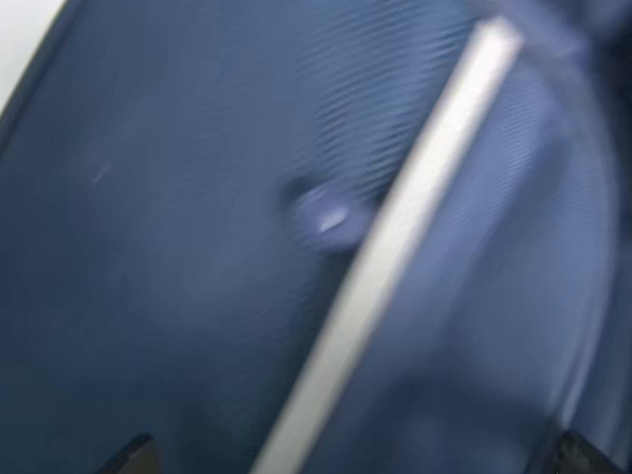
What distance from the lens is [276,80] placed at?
3.97 inches

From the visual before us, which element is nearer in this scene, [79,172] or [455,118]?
[455,118]

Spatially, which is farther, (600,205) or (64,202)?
(64,202)

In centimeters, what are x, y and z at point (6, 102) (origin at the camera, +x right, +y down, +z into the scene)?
(-8.3, -3.4, 11.7)

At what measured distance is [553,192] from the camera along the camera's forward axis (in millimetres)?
90

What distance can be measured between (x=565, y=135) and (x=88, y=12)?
0.416ft

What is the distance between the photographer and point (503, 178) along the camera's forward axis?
0.294 feet

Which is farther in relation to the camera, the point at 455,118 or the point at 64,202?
the point at 64,202

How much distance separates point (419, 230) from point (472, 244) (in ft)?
0.044

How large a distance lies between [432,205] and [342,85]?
0.035 m

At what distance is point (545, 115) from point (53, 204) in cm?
12.5

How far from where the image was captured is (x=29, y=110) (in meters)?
0.113

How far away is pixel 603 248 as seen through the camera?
3.53 inches

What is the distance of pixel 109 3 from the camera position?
11.2cm

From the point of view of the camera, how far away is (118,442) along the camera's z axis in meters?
0.103

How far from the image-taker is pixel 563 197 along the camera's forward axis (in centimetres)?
8.9

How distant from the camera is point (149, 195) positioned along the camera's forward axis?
0.107 m

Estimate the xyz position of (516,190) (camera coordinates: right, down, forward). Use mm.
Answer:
(48, -10, 90)

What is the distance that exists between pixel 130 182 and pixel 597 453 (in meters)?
0.123

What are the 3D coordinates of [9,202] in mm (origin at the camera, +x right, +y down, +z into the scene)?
(-79, -8, 112)
